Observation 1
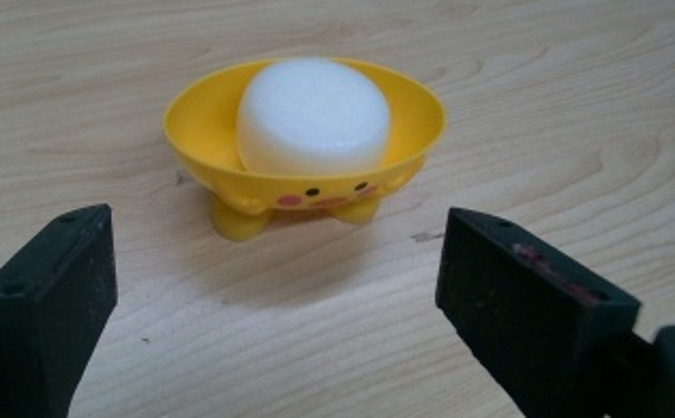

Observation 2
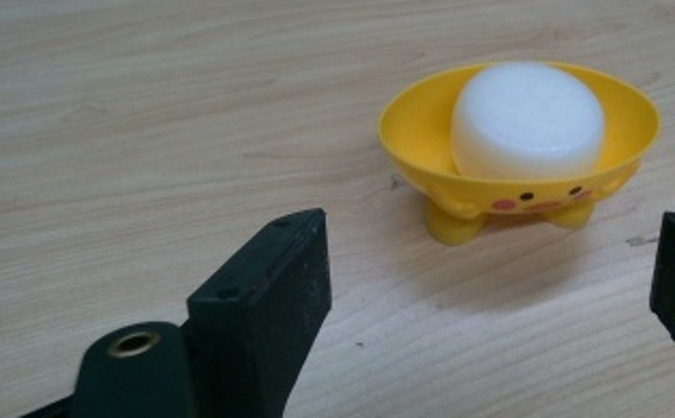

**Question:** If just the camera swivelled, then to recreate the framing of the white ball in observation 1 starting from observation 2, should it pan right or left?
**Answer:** right

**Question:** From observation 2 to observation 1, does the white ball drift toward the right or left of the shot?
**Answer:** left

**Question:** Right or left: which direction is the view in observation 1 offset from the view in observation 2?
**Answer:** right

